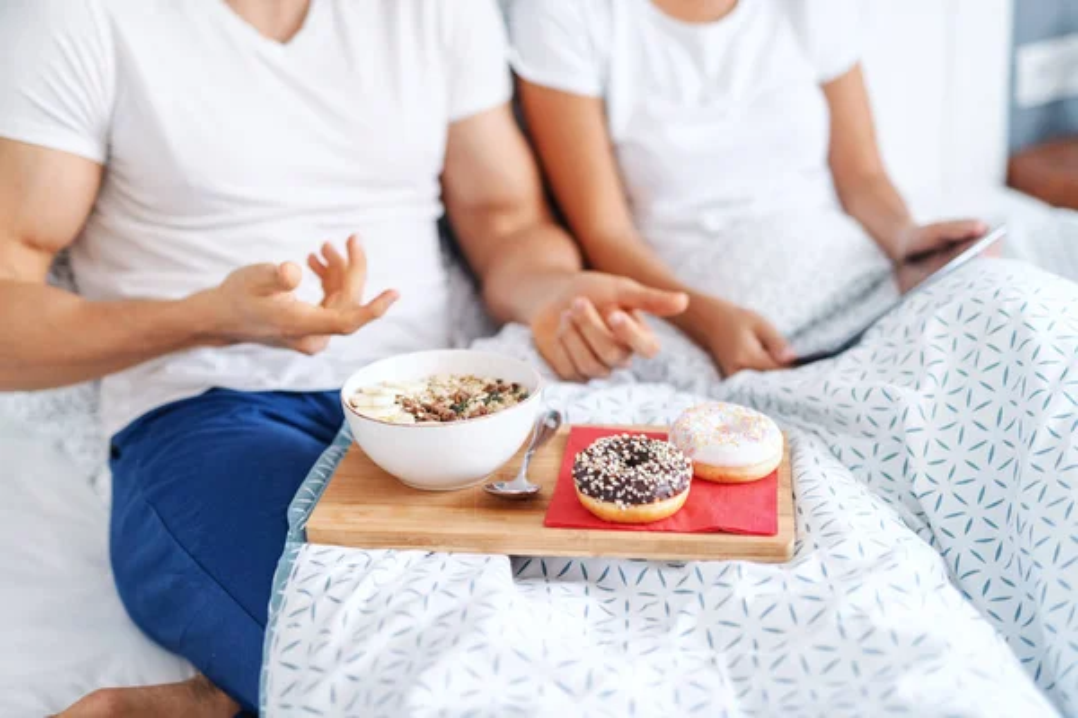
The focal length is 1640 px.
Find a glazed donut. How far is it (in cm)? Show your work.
Location: (631, 480)
Endpoints: (574, 476), (690, 481)
Size in the image = √((690 − 574)² + (481 − 476)²) = 116 px
Actual size ≈ 8.6 cm
Depth = focal length × actual size / size in the image = 1640 × 8.6 / 116 = 121.6 cm
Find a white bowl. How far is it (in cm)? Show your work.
Location: (450, 438)
Endpoints: (353, 433), (539, 408)
Size in the image = √((539 − 353)² + (433 − 408)²) = 188 px
Actual size ≈ 14.3 cm
Depth = focal length × actual size / size in the image = 1640 × 14.3 / 188 = 124.7 cm
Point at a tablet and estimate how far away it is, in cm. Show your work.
Location: (886, 298)
Endpoints: (793, 365), (1003, 225)
Size in the image = √((1003 − 793)² + (365 − 225)²) = 252 px
Actual size ≈ 24.7 cm
Depth = focal length × actual size / size in the image = 1640 × 24.7 / 252 = 160.7 cm
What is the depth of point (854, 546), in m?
1.19
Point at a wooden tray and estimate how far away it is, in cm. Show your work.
Location: (509, 521)
Endpoints: (318, 507), (793, 535)
Size in the image = √((793 − 318)² + (535 − 507)²) = 476 px
Actual size ≈ 35.5 cm
Depth = focal length × actual size / size in the image = 1640 × 35.5 / 476 = 122.3 cm
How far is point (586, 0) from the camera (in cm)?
174.0
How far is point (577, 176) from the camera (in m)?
1.74
